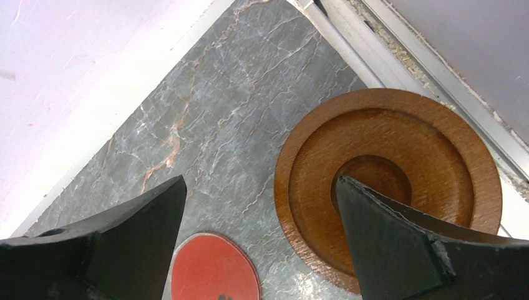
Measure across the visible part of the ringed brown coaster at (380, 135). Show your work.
Actual span ≈ 10.4 cm
Edge pixels: (281, 224), (478, 137)
Span in pixels = √((478 - 281)² + (224 - 137)²) = 215 px
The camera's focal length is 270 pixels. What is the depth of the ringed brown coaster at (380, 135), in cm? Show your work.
Distance from the camera = focal length · actual span / span in pixels = 270 · 10.4 / 215 = 13.1 cm
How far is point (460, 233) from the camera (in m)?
0.07
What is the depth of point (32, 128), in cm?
24.0
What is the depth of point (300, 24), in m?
0.17
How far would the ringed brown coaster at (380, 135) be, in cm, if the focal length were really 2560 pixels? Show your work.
Distance from the camera = focal length · actual span / span in pixels = 2560 · 10.4 / 215 = 123.8 cm
